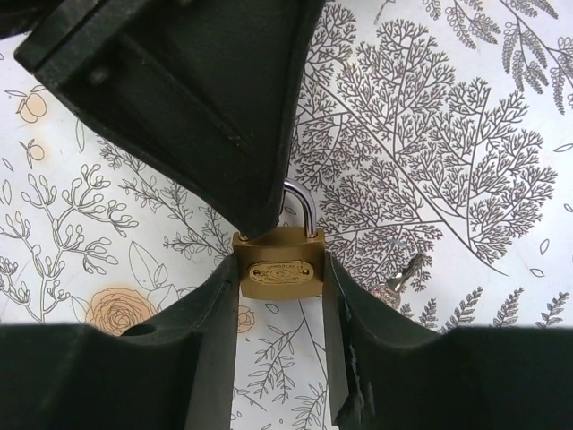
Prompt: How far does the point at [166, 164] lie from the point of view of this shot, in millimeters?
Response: 101 millimeters.

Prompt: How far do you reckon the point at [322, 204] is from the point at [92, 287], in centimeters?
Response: 11.9 centimeters.

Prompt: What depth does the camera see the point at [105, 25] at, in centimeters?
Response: 7.1 centimeters.

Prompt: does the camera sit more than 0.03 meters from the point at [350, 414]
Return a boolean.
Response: True

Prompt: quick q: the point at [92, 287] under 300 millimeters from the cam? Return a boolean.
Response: True

